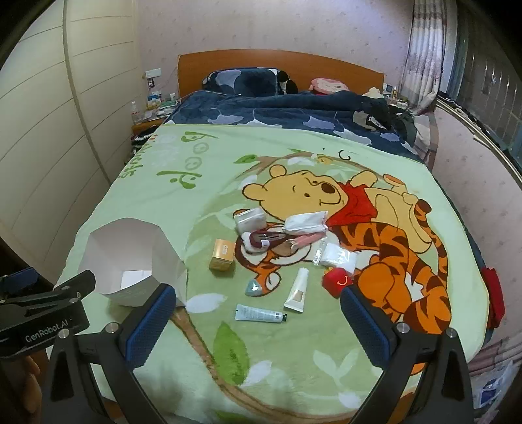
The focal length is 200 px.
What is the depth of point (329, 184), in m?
0.682
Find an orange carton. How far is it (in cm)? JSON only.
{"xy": [222, 254], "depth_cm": 42.5}
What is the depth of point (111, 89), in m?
0.960
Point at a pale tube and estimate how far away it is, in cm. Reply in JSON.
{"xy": [298, 290], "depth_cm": 43.1}
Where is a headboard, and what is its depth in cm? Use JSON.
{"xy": [280, 62], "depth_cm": 127.4}
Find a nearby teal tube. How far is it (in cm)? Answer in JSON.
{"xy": [261, 314], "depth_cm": 40.8}
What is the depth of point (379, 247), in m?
0.524
